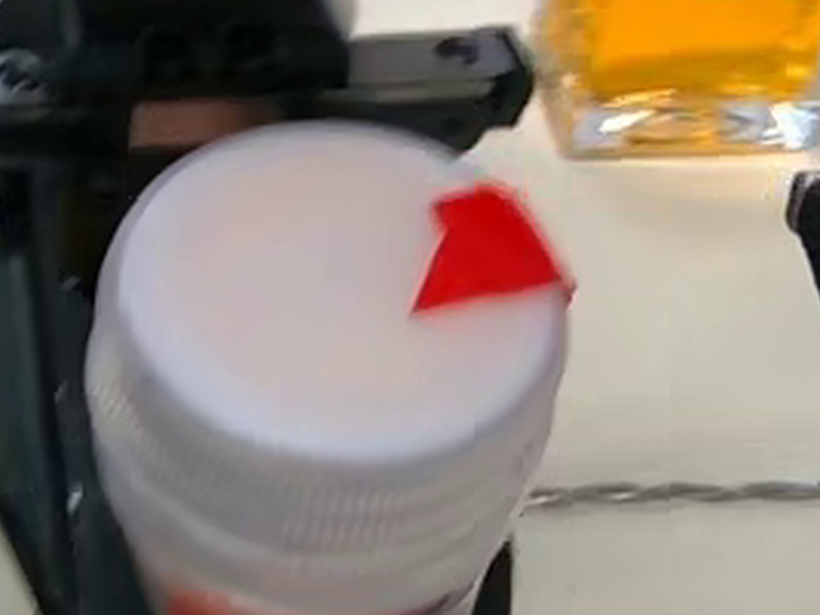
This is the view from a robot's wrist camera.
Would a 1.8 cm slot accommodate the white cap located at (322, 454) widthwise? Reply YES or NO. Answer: NO
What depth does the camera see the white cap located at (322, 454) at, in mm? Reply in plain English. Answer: The distance from the camera to the white cap located at (322, 454) is 85 mm.
